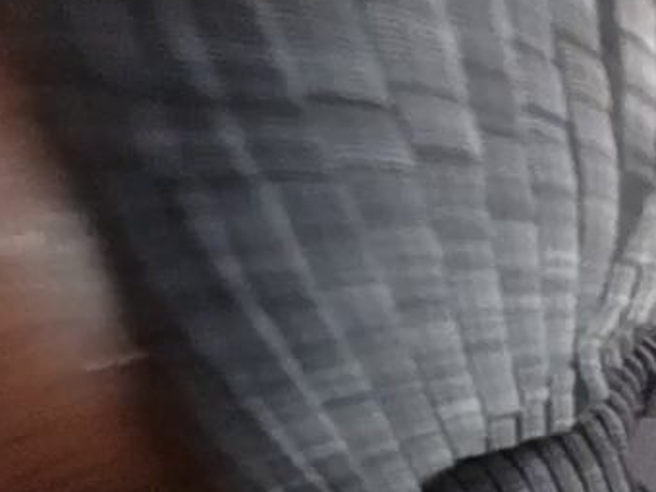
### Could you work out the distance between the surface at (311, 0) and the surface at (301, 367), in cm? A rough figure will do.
5

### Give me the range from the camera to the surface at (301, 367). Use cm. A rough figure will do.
8

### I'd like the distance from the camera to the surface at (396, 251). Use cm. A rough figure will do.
9

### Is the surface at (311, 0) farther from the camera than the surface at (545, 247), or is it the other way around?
surface at (545, 247)

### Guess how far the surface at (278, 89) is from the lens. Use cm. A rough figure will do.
7

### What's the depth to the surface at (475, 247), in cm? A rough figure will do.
9

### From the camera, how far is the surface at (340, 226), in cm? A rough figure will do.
8

